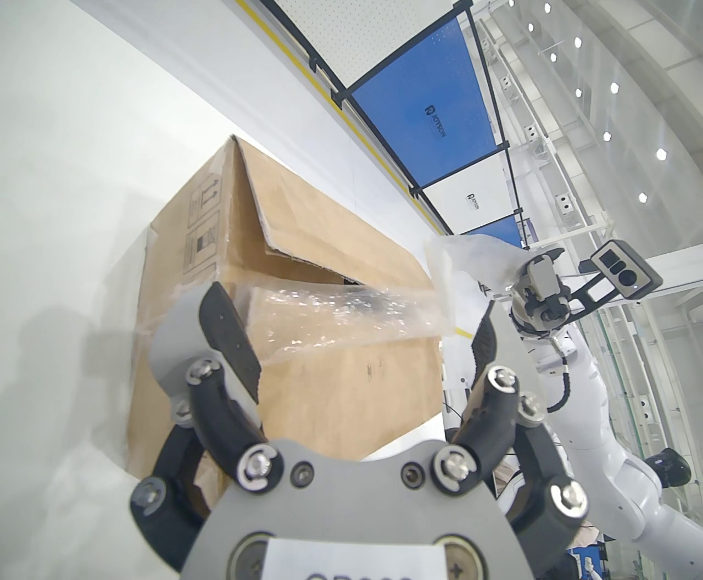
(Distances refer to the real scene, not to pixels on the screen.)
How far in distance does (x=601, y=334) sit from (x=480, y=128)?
501.4 cm

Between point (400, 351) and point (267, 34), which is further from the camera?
point (267, 34)

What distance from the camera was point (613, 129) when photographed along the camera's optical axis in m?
3.976

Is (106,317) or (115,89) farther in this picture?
(115,89)

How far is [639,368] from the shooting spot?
452.8cm

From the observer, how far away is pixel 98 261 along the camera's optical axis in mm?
227

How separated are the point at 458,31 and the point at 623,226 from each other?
4722 mm

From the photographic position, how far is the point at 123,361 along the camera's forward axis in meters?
0.225

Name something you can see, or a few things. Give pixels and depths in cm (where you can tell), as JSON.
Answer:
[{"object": "clear tape", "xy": [351, 315]}, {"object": "box", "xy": [307, 246], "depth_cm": 16.4}]

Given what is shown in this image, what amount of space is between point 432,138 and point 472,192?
3.378 ft

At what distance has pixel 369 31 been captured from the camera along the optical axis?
1.732 metres

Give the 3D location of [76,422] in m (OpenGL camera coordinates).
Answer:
(-0.222, -0.104, -0.189)

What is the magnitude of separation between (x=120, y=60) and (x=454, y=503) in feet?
1.597

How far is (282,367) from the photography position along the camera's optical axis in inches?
6.09

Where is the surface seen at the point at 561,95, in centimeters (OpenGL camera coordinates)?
(366.7, 351.7, -437.5)

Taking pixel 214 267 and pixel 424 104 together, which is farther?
pixel 424 104

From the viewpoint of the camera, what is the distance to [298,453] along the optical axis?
62mm

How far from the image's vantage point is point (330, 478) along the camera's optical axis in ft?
0.189
